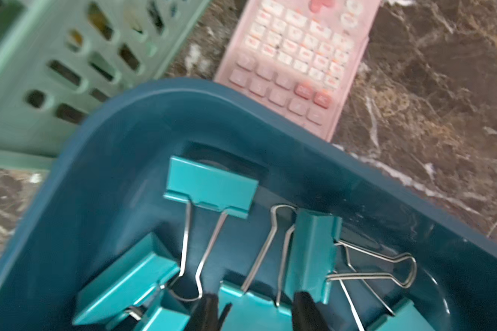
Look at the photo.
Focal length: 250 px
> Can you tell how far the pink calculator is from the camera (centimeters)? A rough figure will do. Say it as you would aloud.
sixteen centimetres
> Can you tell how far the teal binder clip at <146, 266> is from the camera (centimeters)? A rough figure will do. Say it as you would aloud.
fourteen centimetres
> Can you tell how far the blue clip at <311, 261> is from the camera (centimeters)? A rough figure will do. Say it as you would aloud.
fourteen centimetres
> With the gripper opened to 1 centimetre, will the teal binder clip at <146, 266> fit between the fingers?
nope
